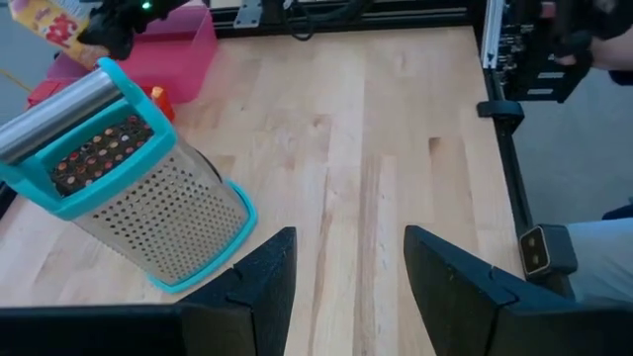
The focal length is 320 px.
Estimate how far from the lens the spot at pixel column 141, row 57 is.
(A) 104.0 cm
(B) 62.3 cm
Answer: (B)
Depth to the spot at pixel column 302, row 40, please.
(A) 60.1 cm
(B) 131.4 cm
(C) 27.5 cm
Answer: (A)
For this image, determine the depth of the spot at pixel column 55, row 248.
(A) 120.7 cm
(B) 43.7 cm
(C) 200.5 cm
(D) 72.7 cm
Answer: (B)
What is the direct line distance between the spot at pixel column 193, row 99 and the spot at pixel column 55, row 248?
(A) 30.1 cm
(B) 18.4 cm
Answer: (A)
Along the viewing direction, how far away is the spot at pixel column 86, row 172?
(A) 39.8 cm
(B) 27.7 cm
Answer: (B)
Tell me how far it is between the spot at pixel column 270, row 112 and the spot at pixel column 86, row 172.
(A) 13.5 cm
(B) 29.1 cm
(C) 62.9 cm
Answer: (B)
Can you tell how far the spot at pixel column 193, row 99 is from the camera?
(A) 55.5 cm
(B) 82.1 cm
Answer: (A)
